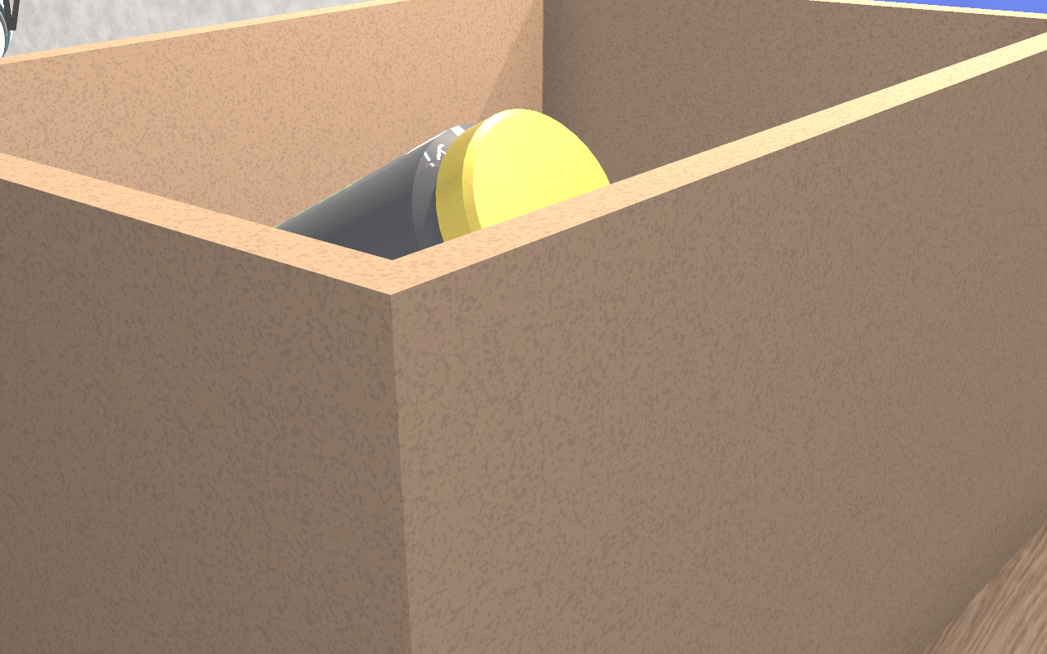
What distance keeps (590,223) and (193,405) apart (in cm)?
9.6

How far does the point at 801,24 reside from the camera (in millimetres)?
592

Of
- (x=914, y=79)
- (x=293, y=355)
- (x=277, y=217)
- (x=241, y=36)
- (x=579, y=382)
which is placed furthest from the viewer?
(x=277, y=217)

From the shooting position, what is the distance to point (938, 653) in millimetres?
498

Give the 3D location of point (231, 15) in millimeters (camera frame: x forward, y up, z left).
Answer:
(4168, 991, 926)

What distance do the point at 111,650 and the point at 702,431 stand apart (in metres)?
0.17

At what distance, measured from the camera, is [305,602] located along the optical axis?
0.28 metres

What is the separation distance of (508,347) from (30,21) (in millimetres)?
5018

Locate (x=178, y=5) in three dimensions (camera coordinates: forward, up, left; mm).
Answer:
(4303, 1056, 1131)

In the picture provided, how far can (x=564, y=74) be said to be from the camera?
0.69 meters

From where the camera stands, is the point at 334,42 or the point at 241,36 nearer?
the point at 241,36

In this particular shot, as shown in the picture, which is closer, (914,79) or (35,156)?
(914,79)

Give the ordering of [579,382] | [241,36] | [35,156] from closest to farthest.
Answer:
[579,382]
[35,156]
[241,36]

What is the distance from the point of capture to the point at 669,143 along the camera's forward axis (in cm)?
65.8

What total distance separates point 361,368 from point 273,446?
3.9 centimetres

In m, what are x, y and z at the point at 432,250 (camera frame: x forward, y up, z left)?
(0.257, 0.015, 0.018)

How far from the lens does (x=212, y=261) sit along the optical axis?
0.27m

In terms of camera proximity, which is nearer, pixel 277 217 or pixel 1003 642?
pixel 1003 642

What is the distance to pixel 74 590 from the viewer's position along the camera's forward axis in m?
0.36

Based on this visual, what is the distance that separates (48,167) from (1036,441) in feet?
1.35

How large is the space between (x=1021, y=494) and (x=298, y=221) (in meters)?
0.33

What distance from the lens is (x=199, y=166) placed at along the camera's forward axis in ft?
1.78

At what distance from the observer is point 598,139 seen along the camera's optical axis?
0.69m
